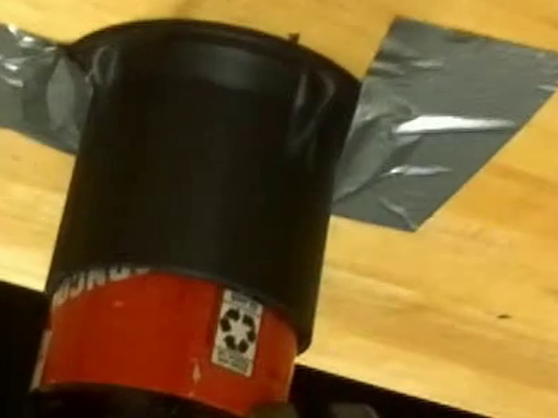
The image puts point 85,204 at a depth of 29.2 cm.
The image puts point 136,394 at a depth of 25.9 cm.
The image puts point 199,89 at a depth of 28.9 cm.
